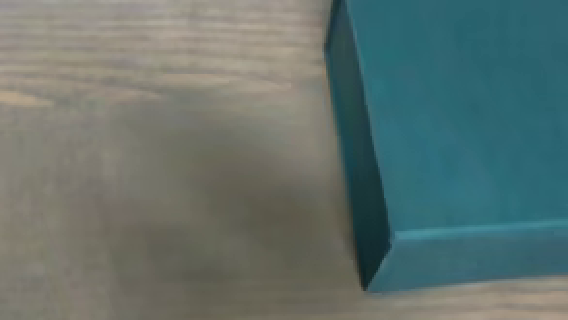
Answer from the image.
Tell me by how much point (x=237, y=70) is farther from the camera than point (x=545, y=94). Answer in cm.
approximately 9.6 centimetres

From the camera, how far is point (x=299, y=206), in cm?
approximately 39.5 centimetres

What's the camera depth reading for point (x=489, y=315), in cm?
approximately 36.9 centimetres

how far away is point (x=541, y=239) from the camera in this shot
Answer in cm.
approximately 32.1 centimetres

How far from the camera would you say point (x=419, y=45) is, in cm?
approximately 35.8 centimetres

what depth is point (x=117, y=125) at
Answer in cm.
approximately 41.5 centimetres

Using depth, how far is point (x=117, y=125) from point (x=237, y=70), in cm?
approximately 9.1 centimetres

